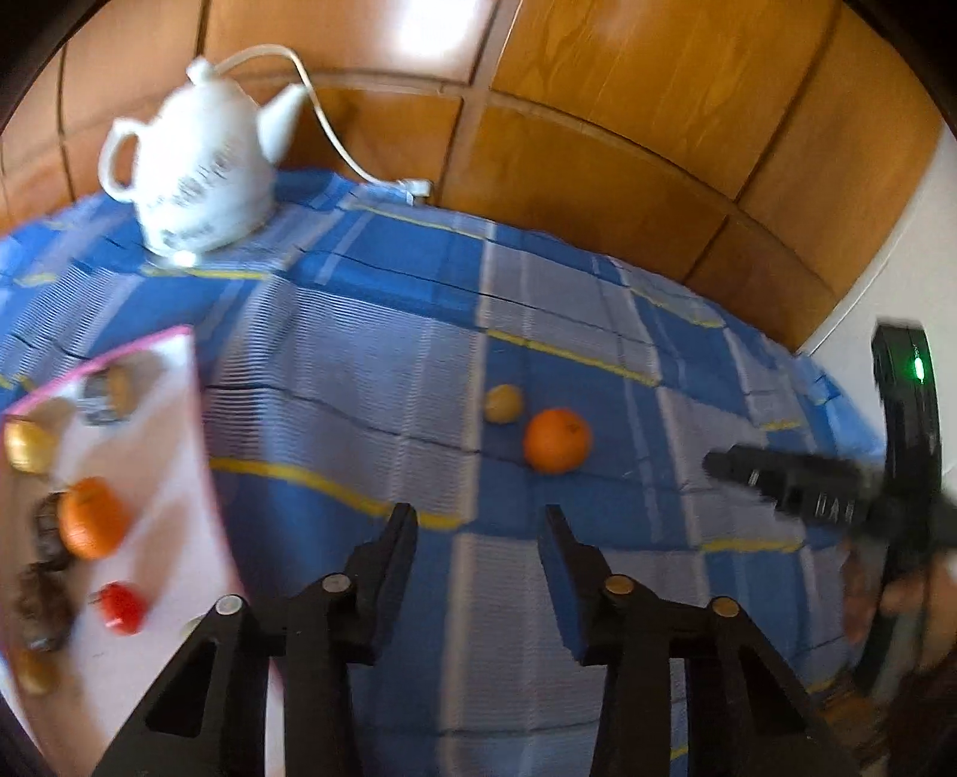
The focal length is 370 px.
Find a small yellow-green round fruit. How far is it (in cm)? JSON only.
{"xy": [503, 400], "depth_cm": 22.8}
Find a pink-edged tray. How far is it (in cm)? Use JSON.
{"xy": [174, 554], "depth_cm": 12.8}
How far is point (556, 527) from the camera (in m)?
0.100
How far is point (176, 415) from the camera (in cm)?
16.8
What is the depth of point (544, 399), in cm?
26.3
